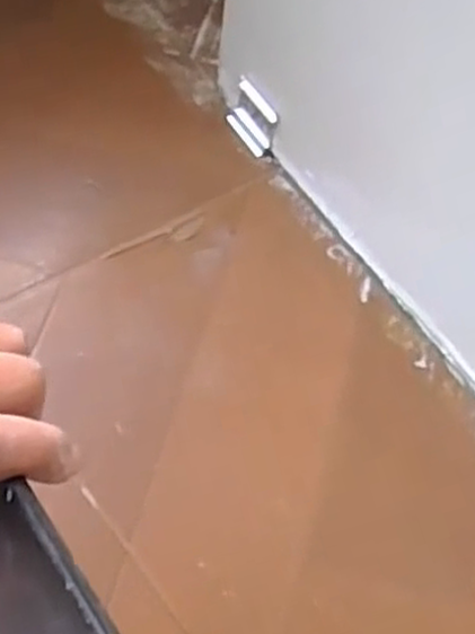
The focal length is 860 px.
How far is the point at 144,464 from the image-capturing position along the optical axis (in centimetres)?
58.7

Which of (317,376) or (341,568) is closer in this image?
(341,568)

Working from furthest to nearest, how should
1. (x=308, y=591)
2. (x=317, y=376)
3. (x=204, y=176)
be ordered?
(x=204, y=176) > (x=317, y=376) > (x=308, y=591)

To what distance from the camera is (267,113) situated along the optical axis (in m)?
0.693

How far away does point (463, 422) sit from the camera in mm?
633

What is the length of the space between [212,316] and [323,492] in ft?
0.505

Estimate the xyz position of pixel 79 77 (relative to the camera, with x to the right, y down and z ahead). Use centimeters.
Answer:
(-14.1, -21.3, 75.5)

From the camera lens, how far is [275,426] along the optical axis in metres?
0.607

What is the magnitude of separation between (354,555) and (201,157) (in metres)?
0.344

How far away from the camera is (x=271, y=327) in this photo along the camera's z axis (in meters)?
0.649

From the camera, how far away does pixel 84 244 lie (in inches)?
26.15

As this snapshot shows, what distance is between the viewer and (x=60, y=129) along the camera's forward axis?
0.728 meters

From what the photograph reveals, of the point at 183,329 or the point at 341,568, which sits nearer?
the point at 341,568

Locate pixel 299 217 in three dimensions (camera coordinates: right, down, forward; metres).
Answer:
(0.049, -0.081, 0.703)

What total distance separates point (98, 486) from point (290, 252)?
0.785 ft

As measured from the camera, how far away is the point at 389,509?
59.0 cm

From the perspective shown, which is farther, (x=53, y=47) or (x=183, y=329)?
(x=53, y=47)

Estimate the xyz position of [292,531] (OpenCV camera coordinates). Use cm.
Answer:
(3.6, 14.1, 57.6)

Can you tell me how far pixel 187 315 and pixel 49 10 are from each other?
1.109 feet

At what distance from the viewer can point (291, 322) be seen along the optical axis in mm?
654

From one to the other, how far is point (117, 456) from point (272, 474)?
0.347 ft

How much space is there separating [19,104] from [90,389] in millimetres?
283

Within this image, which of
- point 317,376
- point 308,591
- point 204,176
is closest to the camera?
point 308,591
